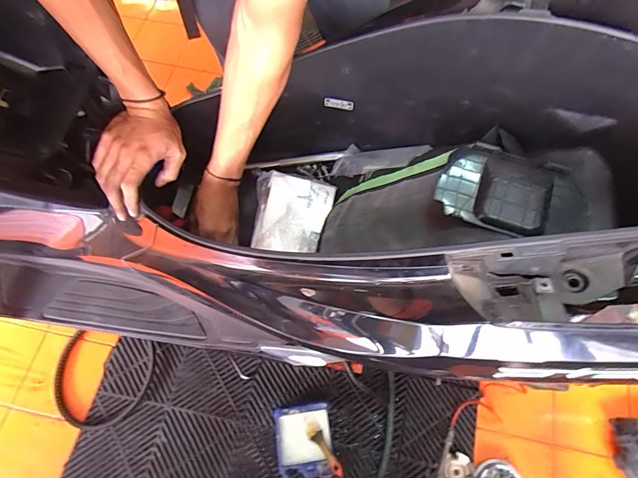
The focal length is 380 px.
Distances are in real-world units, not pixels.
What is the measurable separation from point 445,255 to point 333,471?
74.3 cm

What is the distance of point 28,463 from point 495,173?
116.6 cm

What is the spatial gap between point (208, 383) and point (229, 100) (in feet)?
2.537

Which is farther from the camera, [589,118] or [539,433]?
[539,433]

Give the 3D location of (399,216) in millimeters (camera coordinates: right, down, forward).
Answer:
(109, -30, 499)

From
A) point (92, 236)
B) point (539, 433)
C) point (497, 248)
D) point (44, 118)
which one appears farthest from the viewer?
point (539, 433)

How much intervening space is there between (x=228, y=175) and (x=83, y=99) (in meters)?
0.218

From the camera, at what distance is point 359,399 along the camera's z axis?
38.14 inches

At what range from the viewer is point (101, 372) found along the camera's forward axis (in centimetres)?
99.3

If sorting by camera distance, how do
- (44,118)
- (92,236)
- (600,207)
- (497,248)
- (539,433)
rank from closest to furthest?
(497,248) → (600,207) → (44,118) → (92,236) → (539,433)

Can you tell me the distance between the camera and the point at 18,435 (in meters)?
0.908

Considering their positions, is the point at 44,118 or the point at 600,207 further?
the point at 44,118

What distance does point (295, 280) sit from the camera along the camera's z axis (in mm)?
383

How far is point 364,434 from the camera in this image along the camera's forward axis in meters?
0.935

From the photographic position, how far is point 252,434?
0.941 meters

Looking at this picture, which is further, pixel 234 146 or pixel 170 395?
pixel 170 395

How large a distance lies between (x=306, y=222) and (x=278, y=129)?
167 millimetres

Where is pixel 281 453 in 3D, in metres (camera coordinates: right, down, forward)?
(-0.086, 0.504, 0.876)

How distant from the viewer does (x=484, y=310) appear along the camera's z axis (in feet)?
0.971

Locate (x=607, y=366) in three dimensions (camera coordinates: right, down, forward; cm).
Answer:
(22.9, 10.1, 28.7)

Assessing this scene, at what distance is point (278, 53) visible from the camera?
405mm

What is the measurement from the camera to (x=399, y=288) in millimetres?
338

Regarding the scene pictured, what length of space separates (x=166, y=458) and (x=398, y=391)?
23.81 inches
